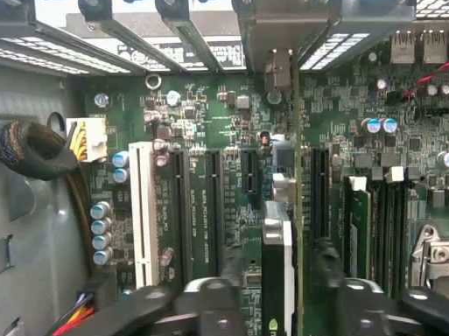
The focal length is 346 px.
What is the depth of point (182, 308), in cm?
9.3
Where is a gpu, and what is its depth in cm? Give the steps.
Pixel: (279, 286)
Edges: (262, 276), (294, 276)
Size in the image = 294 - 262 = 32 px
Physical size ≈ 1.3 cm
Depth = focal length · physical size / size in the image = 346 · 1.3 / 32 = 14.1 cm
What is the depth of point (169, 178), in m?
0.202
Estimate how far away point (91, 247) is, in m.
0.201
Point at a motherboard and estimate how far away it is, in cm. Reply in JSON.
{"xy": [210, 110], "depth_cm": 20.0}
